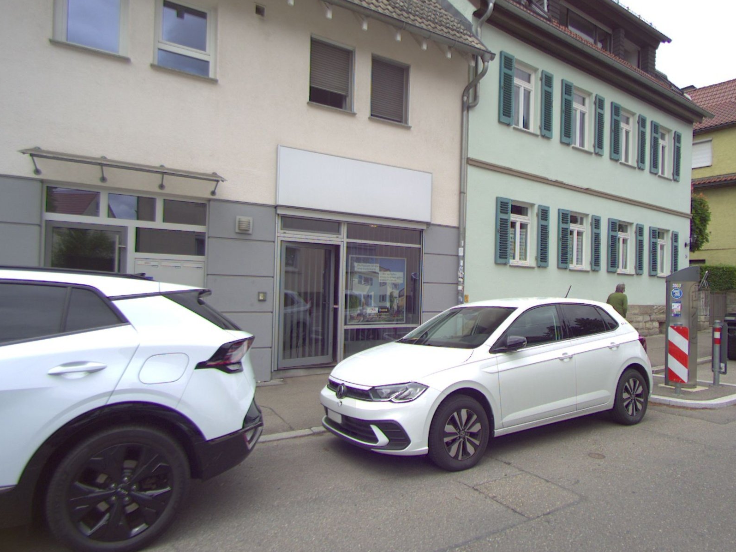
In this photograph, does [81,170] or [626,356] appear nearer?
[626,356]

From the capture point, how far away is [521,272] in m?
10.2

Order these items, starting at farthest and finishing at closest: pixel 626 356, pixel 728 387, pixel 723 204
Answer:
1. pixel 723 204
2. pixel 728 387
3. pixel 626 356

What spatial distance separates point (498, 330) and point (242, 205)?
4.64m

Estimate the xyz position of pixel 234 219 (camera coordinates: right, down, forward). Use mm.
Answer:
(-2068, -849, 7244)

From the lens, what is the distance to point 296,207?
25.0 feet

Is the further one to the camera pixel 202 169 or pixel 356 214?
pixel 356 214

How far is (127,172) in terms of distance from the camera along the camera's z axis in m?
6.62

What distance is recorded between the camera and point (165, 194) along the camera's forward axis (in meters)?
6.96

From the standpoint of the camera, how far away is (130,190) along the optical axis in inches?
266

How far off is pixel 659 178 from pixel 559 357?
39.6 ft

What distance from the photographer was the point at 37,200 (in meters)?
6.25

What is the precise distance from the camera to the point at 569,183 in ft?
36.2

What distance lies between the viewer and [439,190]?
8.99 metres

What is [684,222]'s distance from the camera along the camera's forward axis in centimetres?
1447

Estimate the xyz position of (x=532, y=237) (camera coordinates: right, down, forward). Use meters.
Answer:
(3.86, -0.85, 10.42)

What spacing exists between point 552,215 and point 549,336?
272 inches

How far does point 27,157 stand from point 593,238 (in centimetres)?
1166

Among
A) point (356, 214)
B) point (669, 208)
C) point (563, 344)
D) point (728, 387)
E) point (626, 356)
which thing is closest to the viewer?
point (563, 344)

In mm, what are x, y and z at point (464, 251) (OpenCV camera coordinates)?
(1995, -484, 9245)

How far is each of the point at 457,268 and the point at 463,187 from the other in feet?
5.37

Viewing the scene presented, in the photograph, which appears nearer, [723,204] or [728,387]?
[728,387]

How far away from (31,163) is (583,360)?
23.2 ft
